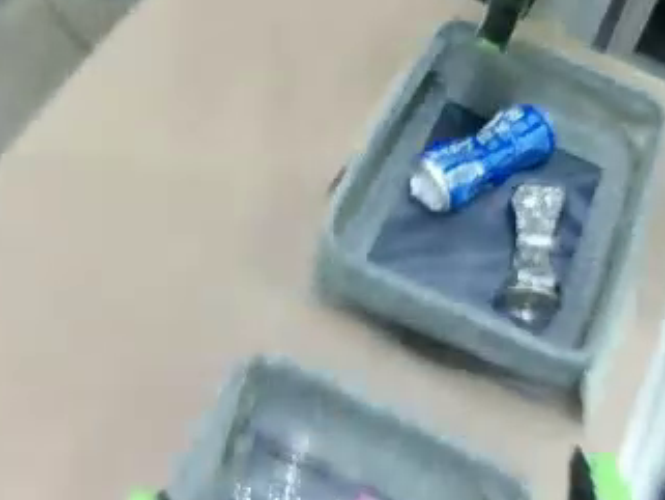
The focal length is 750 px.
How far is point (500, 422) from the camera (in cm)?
57.0
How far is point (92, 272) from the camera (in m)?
0.60
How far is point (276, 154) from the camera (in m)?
0.66
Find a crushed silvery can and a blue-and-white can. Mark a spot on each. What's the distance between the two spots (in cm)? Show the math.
Crushed silvery can: pixel (529, 297), depth ≈ 59.1 cm
Blue-and-white can: pixel (454, 171), depth ≈ 60.5 cm
Difference across the image ≈ 11.9 cm
Depth difference = 60.5 - 59.1 = 1.4 cm
Total distance = √(difference across the image² + depth difference²) = √(11.9² + 1.4²) = 12.0 cm
